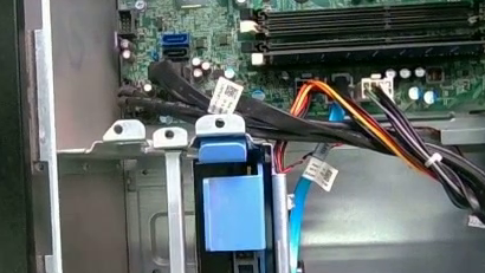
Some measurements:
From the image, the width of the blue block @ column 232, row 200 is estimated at 21 millimeters.
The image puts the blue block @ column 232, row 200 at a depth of 164 millimeters.
